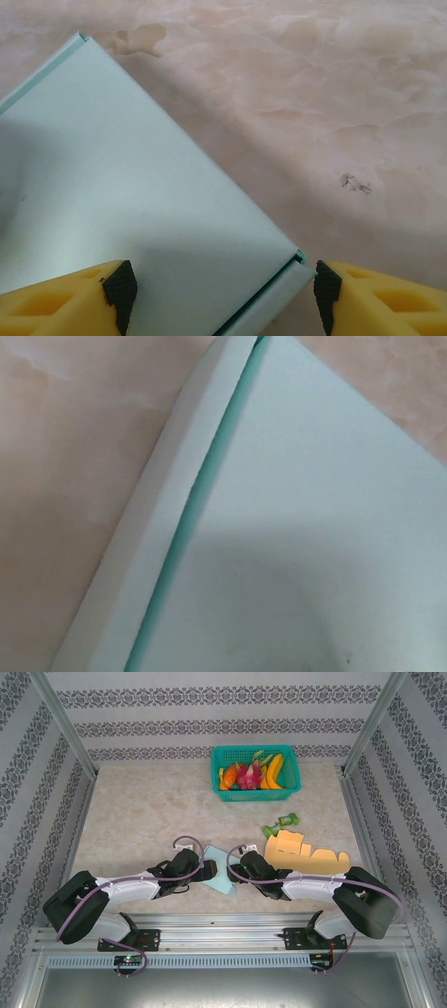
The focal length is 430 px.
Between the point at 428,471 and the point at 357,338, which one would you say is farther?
the point at 357,338

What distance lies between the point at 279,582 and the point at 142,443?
0.061 metres

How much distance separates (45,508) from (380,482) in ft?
0.301

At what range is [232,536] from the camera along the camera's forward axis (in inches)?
3.75

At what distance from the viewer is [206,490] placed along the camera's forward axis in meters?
0.094

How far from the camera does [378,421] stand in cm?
12.7

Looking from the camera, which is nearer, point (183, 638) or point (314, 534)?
point (183, 638)

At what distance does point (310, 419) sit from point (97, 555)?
6.7cm

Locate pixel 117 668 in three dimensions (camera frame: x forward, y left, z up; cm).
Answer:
(8.0, 2.1, -3.2)

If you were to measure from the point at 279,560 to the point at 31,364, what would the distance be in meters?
0.087

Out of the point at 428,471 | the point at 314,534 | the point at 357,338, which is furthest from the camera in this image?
the point at 357,338

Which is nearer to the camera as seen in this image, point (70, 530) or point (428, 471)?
point (70, 530)

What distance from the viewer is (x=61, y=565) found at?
0.365ft

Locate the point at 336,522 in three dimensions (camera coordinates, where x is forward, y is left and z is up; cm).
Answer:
(11.2, -2.8, -0.5)

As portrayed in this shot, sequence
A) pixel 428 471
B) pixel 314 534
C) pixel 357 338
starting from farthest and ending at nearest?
pixel 357 338
pixel 428 471
pixel 314 534

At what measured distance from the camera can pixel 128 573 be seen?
84mm

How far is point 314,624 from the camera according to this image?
10.4cm

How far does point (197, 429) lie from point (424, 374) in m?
0.164

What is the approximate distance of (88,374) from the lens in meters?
0.127

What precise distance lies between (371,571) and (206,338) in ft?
0.311

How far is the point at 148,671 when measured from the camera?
8.3 centimetres

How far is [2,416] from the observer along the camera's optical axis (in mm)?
111

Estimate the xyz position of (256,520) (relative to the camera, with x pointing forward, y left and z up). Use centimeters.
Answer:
(9.9, -0.7, -0.4)
